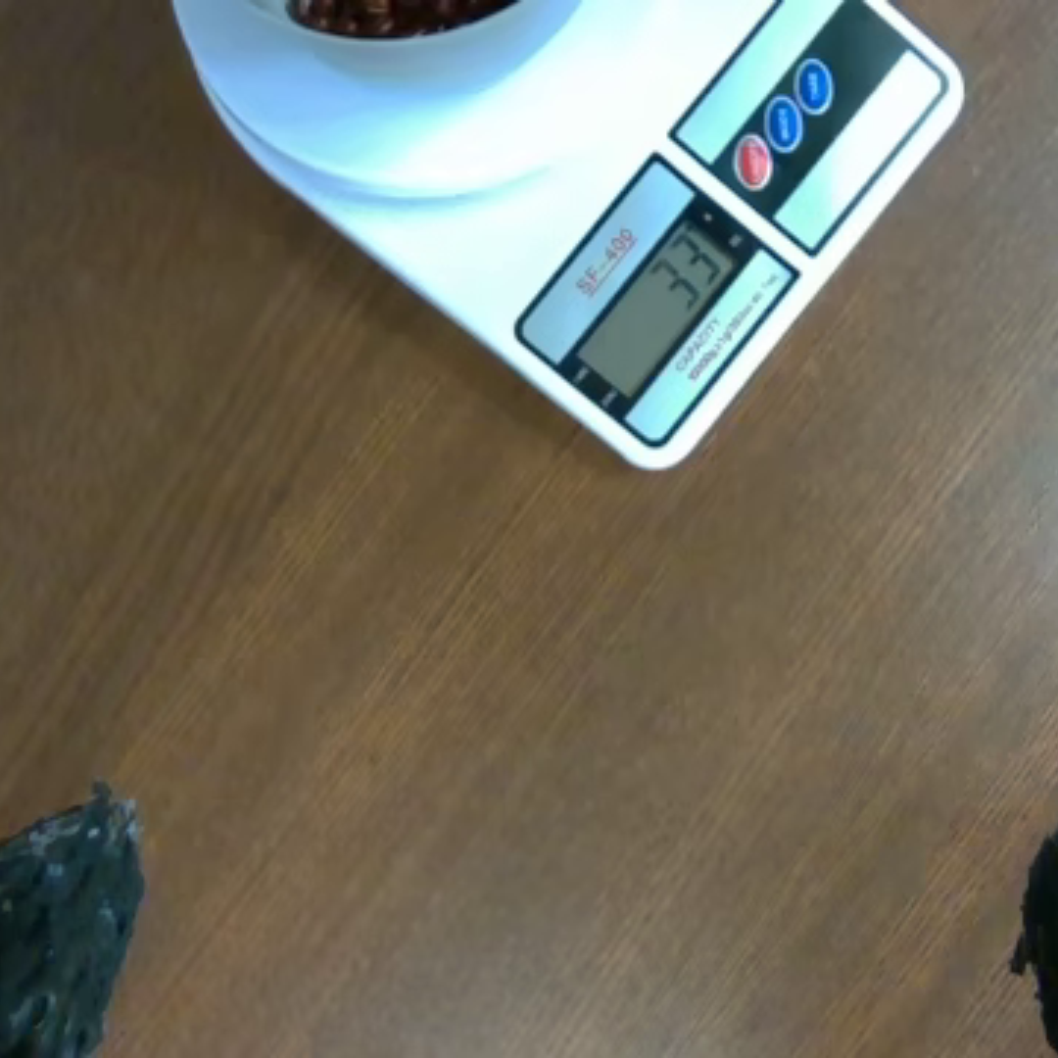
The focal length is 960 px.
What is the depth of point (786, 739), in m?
0.291
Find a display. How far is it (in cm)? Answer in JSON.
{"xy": [650, 318], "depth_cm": 27.9}
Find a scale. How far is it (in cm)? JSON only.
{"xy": [618, 174], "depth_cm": 27.7}
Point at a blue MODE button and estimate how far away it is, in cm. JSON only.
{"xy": [815, 74], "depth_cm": 28.0}
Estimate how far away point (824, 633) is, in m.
0.292
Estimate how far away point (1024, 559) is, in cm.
29.1
